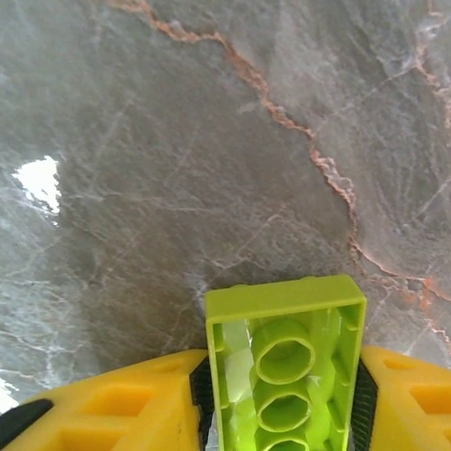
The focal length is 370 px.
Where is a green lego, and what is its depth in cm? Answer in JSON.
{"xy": [284, 340], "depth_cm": 7.4}
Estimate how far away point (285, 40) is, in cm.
6.4
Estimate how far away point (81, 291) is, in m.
0.075
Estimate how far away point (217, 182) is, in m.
0.072
